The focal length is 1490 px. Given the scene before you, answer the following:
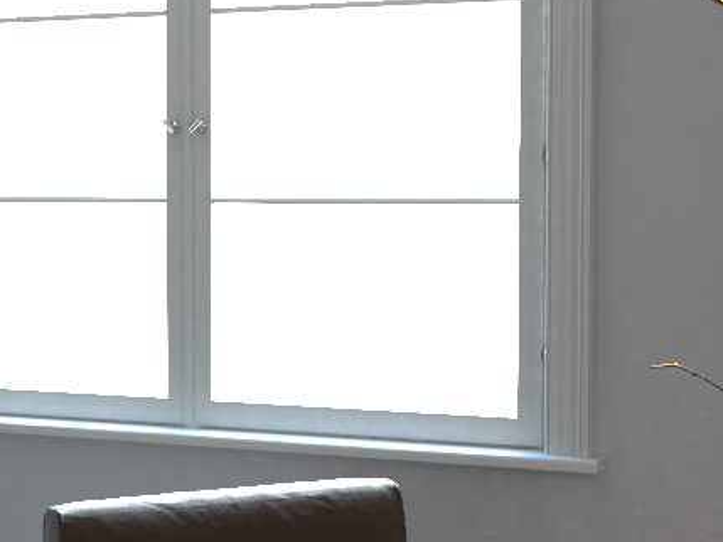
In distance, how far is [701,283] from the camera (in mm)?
3813

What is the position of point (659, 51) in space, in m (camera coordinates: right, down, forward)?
(0.78, -0.57, 3.84)

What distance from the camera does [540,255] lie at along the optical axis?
4049mm

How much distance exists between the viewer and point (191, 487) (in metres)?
4.52

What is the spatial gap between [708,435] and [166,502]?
4.64 feet

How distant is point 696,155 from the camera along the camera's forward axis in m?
3.81

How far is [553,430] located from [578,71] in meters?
0.96

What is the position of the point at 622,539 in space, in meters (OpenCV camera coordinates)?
(0.70, 0.72, 3.93)

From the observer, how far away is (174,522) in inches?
129

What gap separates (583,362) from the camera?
392cm

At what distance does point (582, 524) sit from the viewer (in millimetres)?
3980

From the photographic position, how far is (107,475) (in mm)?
4650

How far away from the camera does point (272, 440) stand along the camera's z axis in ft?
14.2

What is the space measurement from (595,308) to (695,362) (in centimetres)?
30

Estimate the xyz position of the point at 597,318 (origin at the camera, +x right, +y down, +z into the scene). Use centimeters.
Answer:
(63, 13, 394)

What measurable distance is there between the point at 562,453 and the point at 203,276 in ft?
4.05

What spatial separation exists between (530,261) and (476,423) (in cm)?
48
